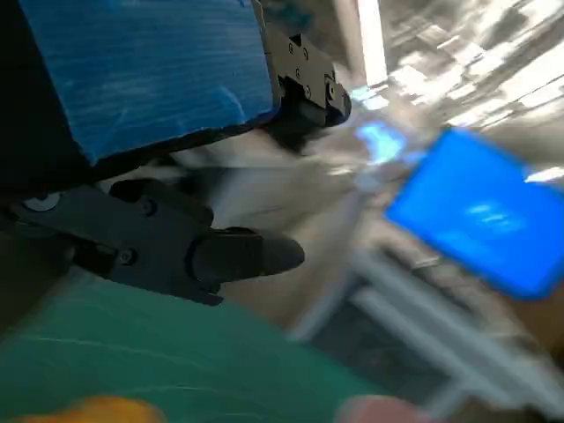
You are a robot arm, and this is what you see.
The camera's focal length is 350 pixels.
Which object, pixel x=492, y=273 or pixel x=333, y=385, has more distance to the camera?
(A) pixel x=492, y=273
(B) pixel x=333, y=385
(A)
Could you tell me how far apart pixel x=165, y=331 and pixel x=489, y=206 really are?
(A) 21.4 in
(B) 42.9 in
(B)
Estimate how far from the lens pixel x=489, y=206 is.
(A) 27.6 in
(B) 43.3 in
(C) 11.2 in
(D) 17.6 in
(B)
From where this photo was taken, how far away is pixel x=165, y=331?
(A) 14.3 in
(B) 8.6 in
(A)
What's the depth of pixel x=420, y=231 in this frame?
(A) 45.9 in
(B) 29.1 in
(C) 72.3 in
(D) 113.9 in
(A)
